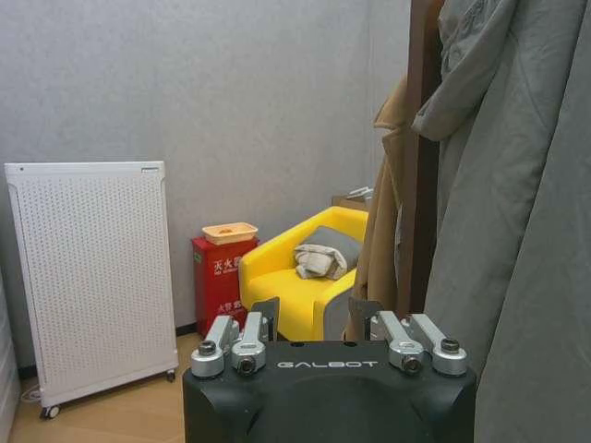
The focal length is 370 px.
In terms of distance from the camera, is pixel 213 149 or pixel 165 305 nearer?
pixel 165 305

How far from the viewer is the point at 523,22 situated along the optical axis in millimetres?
285

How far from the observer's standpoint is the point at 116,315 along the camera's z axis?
1308 millimetres

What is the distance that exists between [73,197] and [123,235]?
0.645 feet

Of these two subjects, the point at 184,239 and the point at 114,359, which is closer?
the point at 114,359

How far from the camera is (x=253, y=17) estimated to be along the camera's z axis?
1701 millimetres

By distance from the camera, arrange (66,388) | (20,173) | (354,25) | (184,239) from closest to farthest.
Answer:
(20,173) < (66,388) < (184,239) < (354,25)

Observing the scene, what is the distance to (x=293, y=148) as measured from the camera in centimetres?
195.8

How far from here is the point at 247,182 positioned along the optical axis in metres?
1.837

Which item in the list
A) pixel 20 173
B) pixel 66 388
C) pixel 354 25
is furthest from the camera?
pixel 354 25

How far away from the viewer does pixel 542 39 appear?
0.898 ft

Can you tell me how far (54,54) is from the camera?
1.290m

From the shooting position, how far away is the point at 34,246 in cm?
112.5

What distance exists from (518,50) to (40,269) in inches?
52.74

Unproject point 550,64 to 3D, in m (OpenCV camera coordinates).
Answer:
(0.189, -0.120, 0.270)

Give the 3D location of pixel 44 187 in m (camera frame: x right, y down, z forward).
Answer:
(-0.776, -0.115, 1.111)

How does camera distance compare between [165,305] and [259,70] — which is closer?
[165,305]

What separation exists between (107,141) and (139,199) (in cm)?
33.5

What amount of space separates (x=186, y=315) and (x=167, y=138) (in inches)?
32.12

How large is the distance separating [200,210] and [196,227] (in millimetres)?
82

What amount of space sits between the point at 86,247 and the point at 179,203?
50.6 cm

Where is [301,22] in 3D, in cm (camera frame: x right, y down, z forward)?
(2.0, -103.3, 185.1)

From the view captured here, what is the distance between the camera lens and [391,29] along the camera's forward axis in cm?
194.4
